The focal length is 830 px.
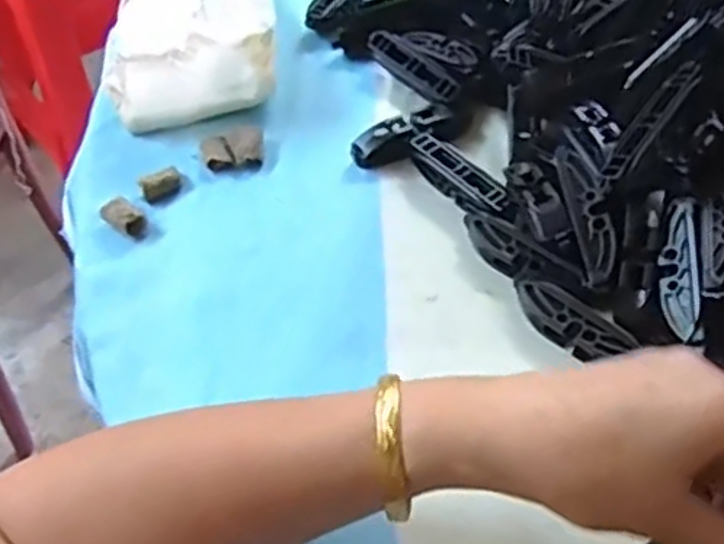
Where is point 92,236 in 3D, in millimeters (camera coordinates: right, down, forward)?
(-153, -18, 488)

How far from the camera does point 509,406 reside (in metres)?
0.275

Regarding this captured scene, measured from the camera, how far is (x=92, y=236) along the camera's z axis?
48.8 centimetres

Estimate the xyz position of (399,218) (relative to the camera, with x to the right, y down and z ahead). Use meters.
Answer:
(0.022, -0.028, 0.474)

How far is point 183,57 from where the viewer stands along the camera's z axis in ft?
1.683

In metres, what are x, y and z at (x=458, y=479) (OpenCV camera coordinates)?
(0.033, 0.070, 0.274)

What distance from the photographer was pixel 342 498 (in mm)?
292

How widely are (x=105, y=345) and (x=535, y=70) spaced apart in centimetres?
27.6

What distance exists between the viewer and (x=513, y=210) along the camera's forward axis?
0.457 metres

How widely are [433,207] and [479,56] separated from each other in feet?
0.354

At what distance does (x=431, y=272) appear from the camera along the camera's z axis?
44.5 centimetres

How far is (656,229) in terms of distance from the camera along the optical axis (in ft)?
1.313

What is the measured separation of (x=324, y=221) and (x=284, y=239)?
2.6 centimetres

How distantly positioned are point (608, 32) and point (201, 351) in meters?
0.292

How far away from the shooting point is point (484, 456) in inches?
10.60

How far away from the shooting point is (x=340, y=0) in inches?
23.76

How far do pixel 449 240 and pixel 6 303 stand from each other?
1.329 metres
